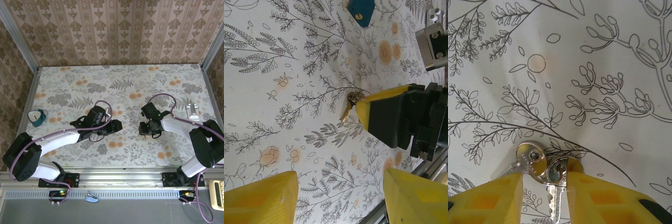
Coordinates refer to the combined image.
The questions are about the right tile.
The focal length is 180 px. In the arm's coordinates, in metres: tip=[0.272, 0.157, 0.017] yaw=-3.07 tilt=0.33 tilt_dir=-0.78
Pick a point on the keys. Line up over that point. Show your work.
Keys: at (532, 157)
Spot straight below the gripper: (547, 175)
Offset right in the image ≈ -0.008 m
Offset up in the image ≈ 0.009 m
Image right, in the arm's axes = (cos(yaw), sin(yaw)) = (cos(-3.07), sin(-3.07)) = (-0.997, -0.072)
Image up, in the arm's axes = (-sin(yaw), cos(yaw)) = (0.072, -0.997)
Move = offset right · image right + offset up · image up = -0.008 · (-0.997, -0.072) + 0.009 · (0.072, -0.997) = (0.009, -0.008) m
Goal = tip + move = (0.272, 0.157) + (0.009, -0.008) = (0.281, 0.149) m
Length of the move = √(0.009² + (-0.008)²) = 0.012 m
Already lined up (within 0.02 m)? 0.012 < 0.02, so yes
